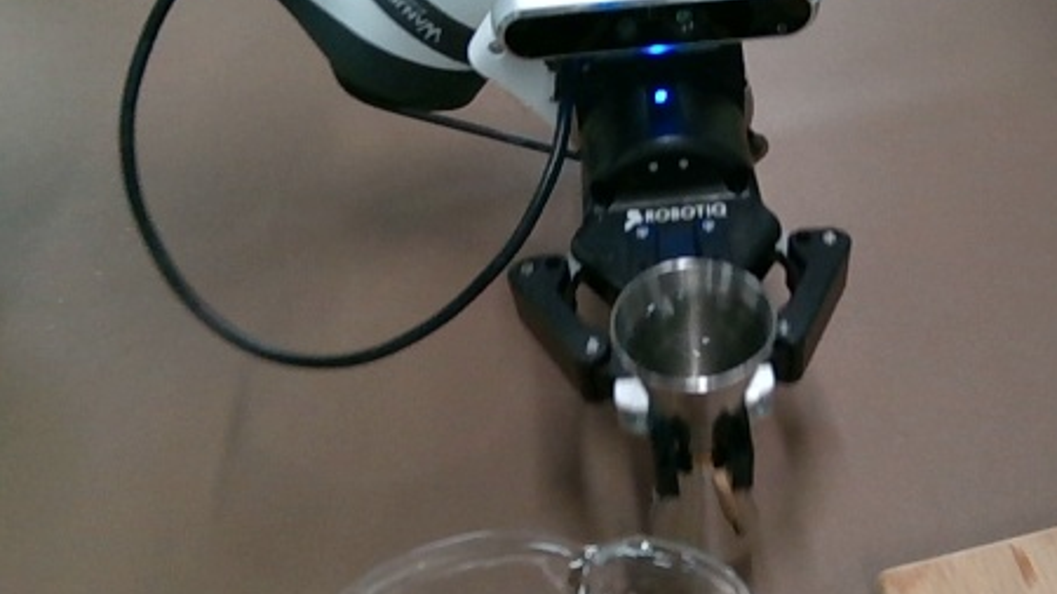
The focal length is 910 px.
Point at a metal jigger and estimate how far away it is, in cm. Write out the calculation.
Location: (696, 320)
Endpoints: (614, 394), (771, 394)
Apparent size = 771 - 614 = 157 px
Actual size: about 5.1 cm
Distance from the camera = focal length * actual size / apparent size = 910 * 5.1 / 157 = 29.6 cm
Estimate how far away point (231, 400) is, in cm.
48.6
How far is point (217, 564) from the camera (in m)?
0.419
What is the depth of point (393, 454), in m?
0.442
